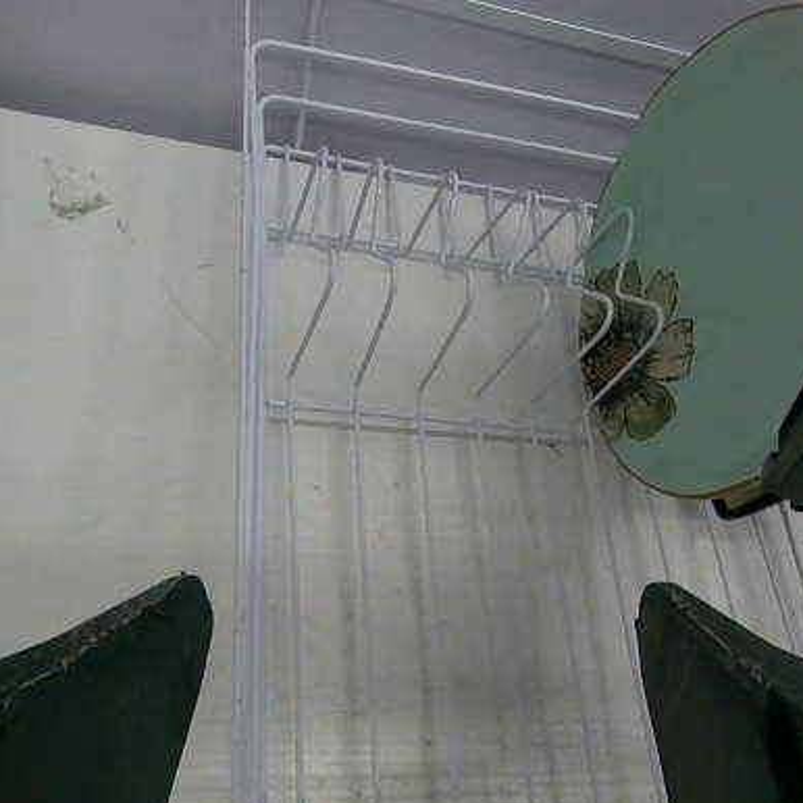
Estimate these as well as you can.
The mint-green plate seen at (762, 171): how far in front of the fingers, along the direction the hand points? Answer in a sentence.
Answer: Ignoring sideways offset, the mint-green plate seen at (762, 171) is ahead of the fingertips along the tool axis by 9.7 inches.
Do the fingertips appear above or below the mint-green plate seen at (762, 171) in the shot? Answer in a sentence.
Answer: The fingertips appear below the mint-green plate seen at (762, 171) in the shot.
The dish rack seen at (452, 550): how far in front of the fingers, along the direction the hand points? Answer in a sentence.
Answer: Ignoring sideways offset, the dish rack seen at (452, 550) is ahead of the fingertips along the tool axis by 5.6 inches.
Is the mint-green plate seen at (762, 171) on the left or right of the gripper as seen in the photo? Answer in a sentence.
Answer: With respect to the fingers, the mint-green plate seen at (762, 171) is located on the right.
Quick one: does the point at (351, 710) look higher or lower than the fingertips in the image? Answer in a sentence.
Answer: The point at (351, 710) is lower in the image.
